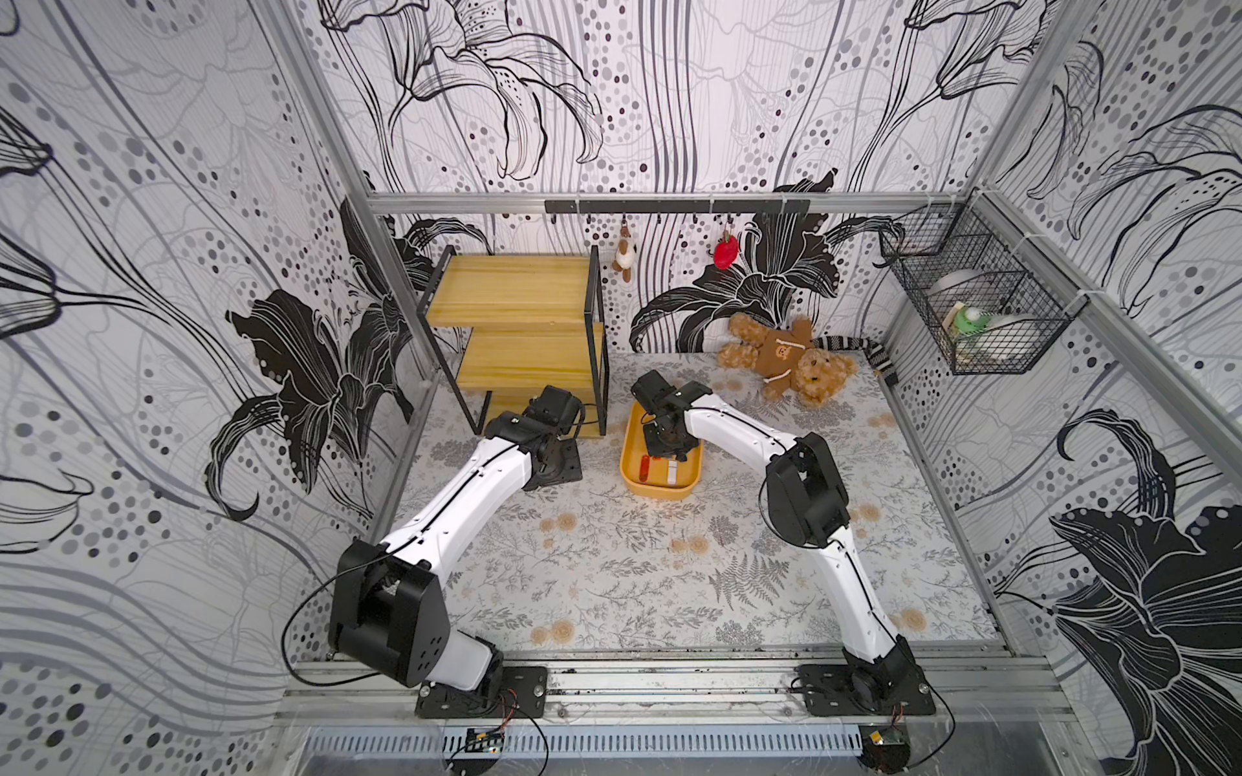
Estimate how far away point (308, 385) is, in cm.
80.3
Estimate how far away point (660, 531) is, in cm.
93.3
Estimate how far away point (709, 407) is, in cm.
72.9
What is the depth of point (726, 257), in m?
0.966
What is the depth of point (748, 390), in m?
1.165
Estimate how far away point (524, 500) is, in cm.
97.8
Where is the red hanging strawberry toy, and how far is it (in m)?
(725, 252), 0.961 m
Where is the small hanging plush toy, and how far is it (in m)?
(623, 260), 0.960 m
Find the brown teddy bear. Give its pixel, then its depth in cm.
(786, 359), 111.7 cm
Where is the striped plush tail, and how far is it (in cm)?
(878, 356), 122.7 cm
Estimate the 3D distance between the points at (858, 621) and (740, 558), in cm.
27.9
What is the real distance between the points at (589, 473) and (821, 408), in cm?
56.2
